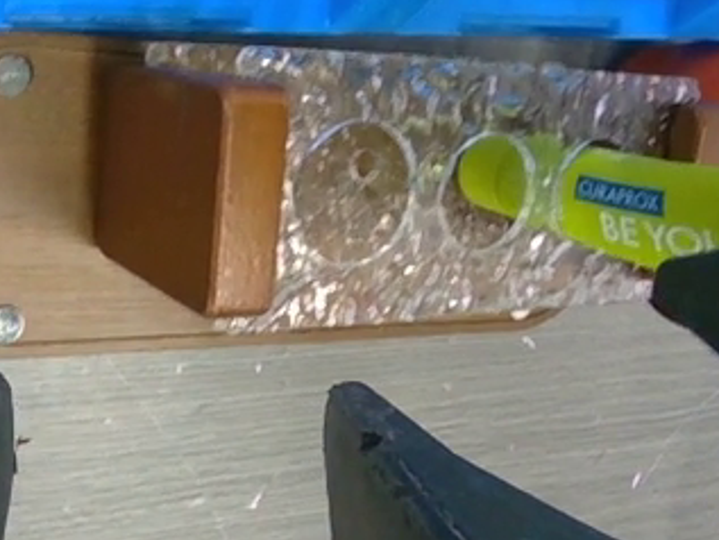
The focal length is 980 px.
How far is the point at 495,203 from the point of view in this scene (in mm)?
304

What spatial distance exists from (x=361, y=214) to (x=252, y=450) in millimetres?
149

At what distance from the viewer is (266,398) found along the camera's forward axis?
38.9 cm

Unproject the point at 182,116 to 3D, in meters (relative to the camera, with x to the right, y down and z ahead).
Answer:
(-0.046, -0.039, 0.249)

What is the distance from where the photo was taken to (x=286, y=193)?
0.26 metres

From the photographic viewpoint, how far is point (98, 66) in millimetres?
288

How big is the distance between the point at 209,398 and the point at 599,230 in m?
0.16

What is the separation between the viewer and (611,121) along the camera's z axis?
1.079 ft

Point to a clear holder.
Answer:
(377, 182)

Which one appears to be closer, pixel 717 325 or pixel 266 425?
pixel 717 325

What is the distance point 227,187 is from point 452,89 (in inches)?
3.38

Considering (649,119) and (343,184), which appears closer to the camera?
(343,184)

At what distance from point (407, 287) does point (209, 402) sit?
0.12m

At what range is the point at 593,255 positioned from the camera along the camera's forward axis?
0.34m

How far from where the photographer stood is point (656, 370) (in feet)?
1.74

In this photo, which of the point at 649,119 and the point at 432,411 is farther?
the point at 432,411

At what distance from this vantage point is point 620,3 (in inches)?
14.67

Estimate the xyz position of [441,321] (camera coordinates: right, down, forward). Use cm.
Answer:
(3.0, 2.0, 39.9)
